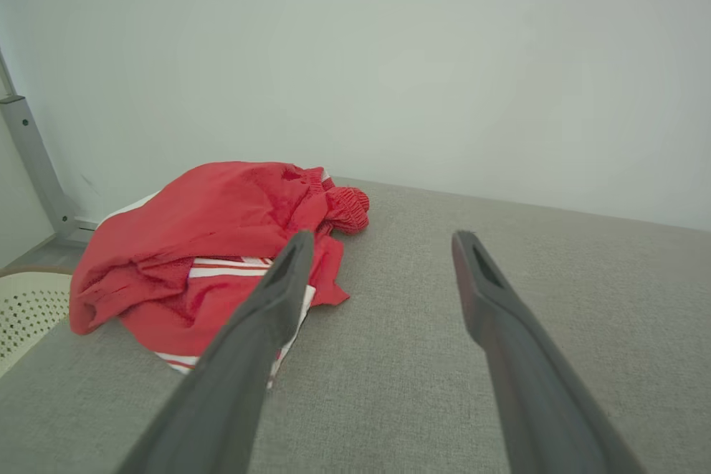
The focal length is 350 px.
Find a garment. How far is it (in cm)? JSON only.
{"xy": [182, 250], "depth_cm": 24.2}
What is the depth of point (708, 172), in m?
0.58
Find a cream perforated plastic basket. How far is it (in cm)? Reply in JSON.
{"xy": [29, 295], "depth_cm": 58.2}
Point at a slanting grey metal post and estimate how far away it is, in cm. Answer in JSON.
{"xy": [13, 105], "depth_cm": 59.3}
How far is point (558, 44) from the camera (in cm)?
51.7
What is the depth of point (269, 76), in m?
0.59
